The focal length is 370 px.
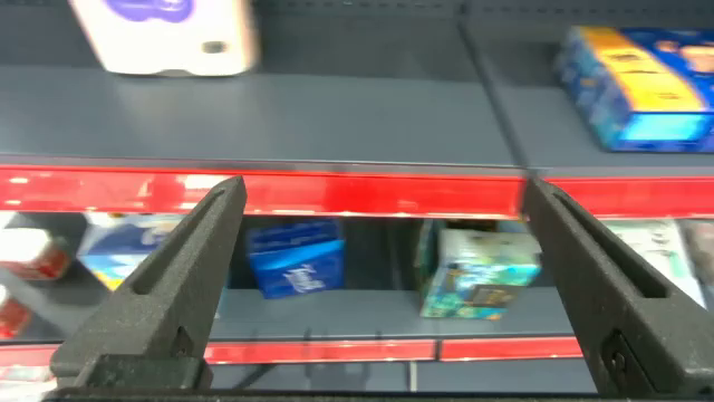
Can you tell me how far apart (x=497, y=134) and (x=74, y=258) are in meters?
0.808

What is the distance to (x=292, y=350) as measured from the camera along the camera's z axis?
2.105 ft

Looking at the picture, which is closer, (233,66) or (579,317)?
(579,317)

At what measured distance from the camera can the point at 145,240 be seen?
0.514m

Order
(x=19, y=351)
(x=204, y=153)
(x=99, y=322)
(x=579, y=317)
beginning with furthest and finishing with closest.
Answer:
(x=19, y=351), (x=204, y=153), (x=579, y=317), (x=99, y=322)

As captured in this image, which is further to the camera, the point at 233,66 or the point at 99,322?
the point at 233,66

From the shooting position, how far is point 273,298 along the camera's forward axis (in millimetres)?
677

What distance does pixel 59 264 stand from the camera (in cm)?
68.8

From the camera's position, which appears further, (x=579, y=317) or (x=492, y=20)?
(x=492, y=20)

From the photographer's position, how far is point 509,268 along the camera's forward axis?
1.705ft

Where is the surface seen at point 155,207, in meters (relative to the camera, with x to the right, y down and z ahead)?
(-0.175, 0.005, 0.314)

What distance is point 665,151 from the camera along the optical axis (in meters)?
0.343

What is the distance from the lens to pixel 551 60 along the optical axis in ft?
1.467

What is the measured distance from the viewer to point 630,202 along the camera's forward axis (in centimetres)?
33.8

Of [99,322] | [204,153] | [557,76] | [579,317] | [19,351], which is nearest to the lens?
[99,322]

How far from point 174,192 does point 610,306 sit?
31.4 centimetres

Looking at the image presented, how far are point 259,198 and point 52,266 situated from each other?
617 millimetres

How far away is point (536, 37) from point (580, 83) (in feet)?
0.457

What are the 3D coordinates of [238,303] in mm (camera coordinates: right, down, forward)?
(-222, 186, 672)

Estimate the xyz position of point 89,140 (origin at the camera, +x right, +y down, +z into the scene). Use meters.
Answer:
(-0.238, -0.054, 0.322)

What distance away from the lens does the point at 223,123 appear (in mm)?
346

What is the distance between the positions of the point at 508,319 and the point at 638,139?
42.8cm

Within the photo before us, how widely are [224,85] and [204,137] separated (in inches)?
3.31
